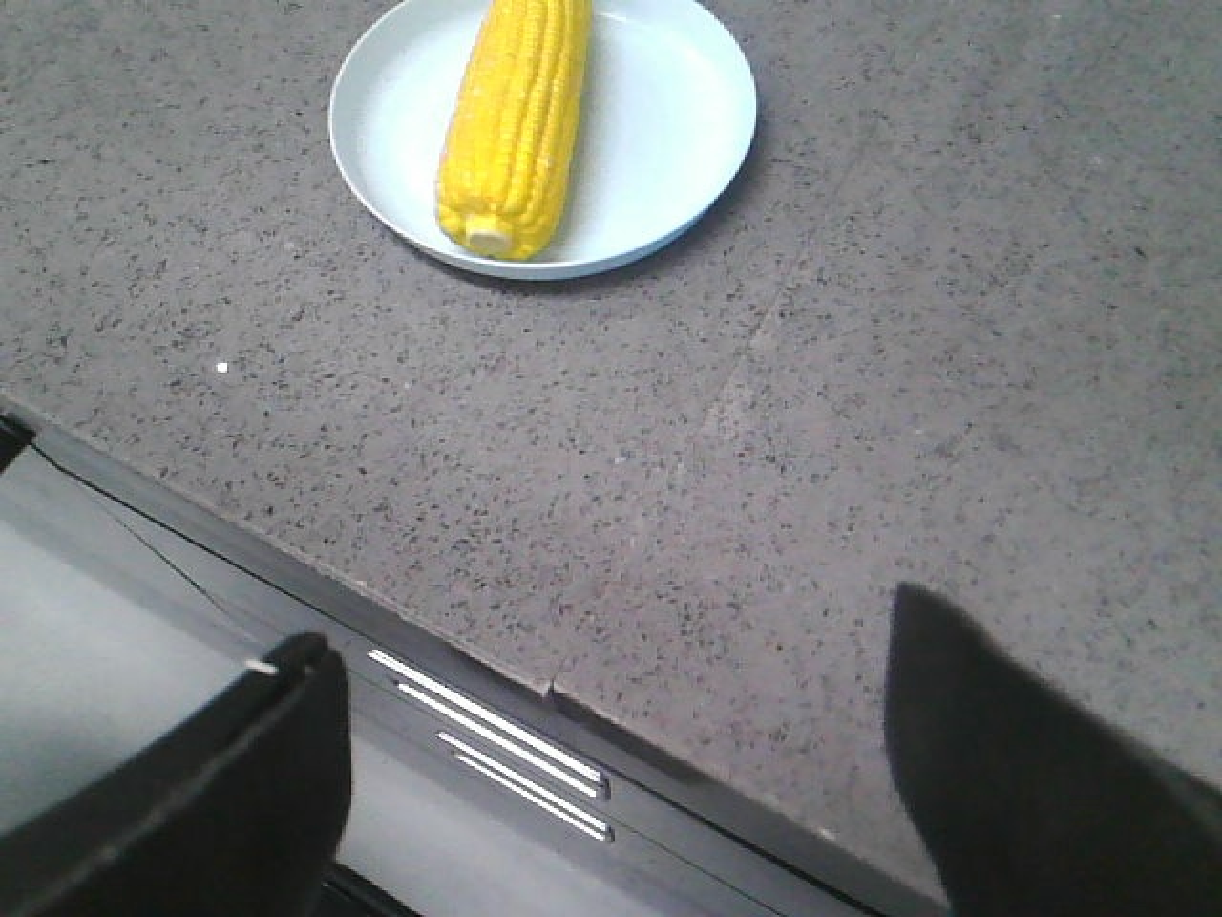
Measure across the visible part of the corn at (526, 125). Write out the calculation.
Real size ≈ 4.8 cm
Endpoints: (455, 114), (576, 134)
Size in pixels = √((576 − 455)² + (134 − 114)²) = 123 px
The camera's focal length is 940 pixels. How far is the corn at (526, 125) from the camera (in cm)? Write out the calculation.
Distance from the camera = focal length × real size / size in pixels = 940 × 4.8 / 123 = 36.7 cm
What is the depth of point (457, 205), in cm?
36.1
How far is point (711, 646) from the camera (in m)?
0.315
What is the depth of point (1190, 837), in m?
0.068
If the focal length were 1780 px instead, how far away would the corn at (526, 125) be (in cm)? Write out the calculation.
Distance from the camera = focal length × real size / size in pixels = 1780 × 4.8 / 123 = 69.5 cm
